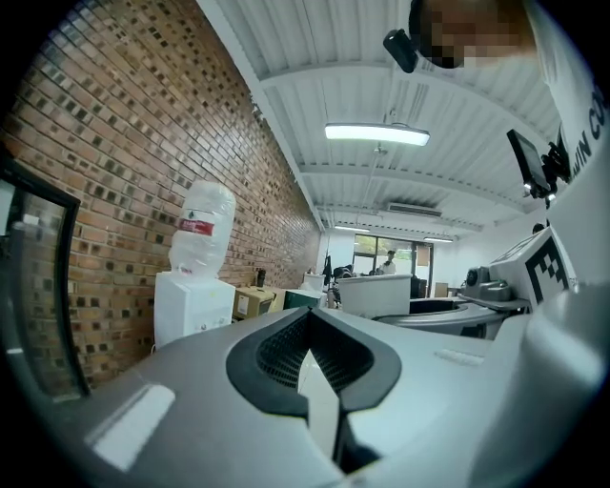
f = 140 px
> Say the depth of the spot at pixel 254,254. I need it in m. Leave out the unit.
1.495
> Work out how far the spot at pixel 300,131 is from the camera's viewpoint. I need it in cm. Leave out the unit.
183.0
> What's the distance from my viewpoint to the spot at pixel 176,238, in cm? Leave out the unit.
48.6
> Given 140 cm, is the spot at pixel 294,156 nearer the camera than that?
no
